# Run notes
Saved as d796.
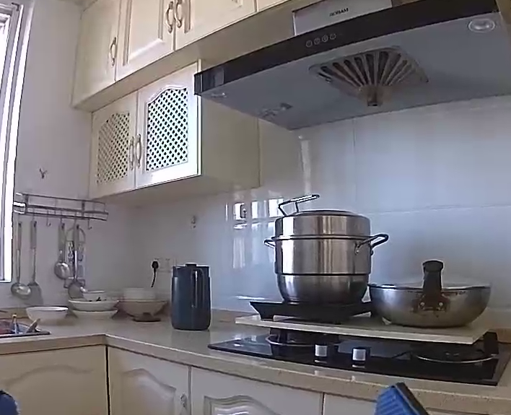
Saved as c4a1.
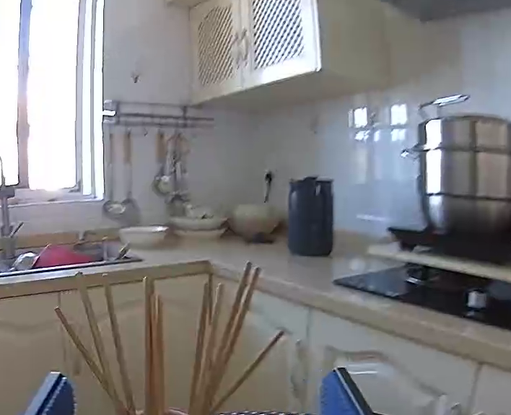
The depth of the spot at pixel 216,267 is 47.3 inches.
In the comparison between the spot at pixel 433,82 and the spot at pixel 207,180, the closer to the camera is the spot at pixel 433,82.
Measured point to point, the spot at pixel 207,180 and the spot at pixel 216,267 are 28.6 inches apart.
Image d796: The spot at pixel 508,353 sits 36.4 inches from the camera.
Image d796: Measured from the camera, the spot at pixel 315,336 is 44.5 inches away.
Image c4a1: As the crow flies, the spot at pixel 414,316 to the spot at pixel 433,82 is 33.1 inches.
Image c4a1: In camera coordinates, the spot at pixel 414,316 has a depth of 28.4 inches.
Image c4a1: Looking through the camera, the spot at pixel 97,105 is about 62.7 inches away.
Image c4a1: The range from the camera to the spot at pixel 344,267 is 43.9 inches.
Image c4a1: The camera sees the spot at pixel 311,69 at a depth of 49.0 inches.
